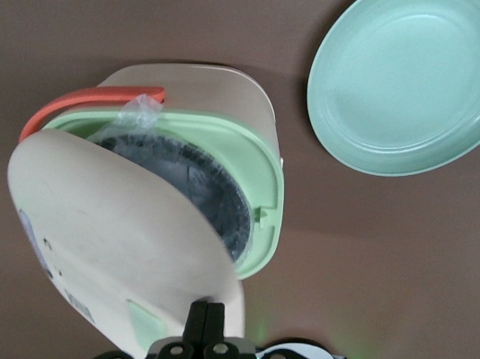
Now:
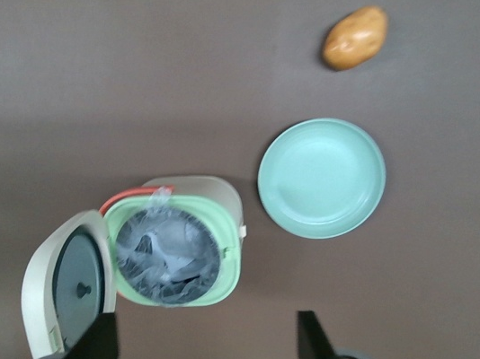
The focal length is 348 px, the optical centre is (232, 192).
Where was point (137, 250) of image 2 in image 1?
hidden
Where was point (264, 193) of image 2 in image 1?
[314, 101]
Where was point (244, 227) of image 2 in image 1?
[281, 158]
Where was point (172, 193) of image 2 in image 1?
[162, 107]
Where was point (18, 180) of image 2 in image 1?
out of view
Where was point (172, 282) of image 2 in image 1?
hidden
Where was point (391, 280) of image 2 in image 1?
[469, 231]
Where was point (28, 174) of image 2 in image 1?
out of view
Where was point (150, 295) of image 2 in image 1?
hidden
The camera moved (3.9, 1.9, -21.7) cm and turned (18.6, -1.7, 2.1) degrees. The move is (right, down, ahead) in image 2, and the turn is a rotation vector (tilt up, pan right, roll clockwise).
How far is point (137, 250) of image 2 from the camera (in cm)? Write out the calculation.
Same point in image 1: hidden, so can't triangulate
Depth by eye: about 44.5 cm
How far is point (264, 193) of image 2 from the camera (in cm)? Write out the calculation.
Same point in image 1: (314, 101)
Lens distortion: small
Without the rotation = (314, 101) rotated by (-18.6, 1.7, -2.1) degrees = (321, 213)
Parallax in x = 321 - 264 = 57 px
Pixels from centre = 321 - 232 = 89 px
Depth = (focal length * move right - pixels from centre * move ahead) / parallax = (348 * 3.9 - 89 * (-21.7)) / 57 = (1357.2 - (-1931.3)) / 57 = 3288.5 / 57 = 57.7 cm
